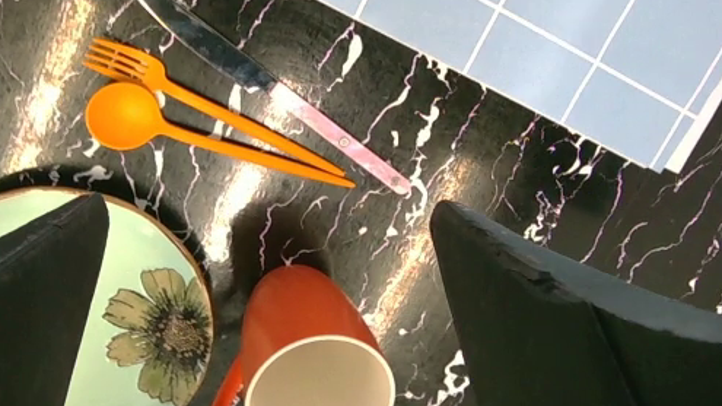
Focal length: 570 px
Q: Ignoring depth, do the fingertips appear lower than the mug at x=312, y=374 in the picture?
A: No.
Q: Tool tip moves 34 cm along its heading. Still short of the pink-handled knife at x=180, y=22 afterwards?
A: No
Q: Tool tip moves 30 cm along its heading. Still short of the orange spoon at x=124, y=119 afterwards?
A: No
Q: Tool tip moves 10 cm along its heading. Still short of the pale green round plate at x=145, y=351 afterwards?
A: No
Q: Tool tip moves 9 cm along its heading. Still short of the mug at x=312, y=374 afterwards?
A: No
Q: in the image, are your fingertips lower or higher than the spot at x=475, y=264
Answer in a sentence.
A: In the image, the fingertips appear higher than the spot at x=475, y=264.
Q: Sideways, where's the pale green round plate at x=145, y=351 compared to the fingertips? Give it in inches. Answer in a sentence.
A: The left/right displacement of the pale green round plate at x=145, y=351 relative to the tool tip is 3.5 in left.
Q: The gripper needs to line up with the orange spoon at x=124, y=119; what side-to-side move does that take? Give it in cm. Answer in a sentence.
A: With respect to the gripper tips, the lateral displacement of the orange spoon at x=124, y=119 is 9.1 cm left.
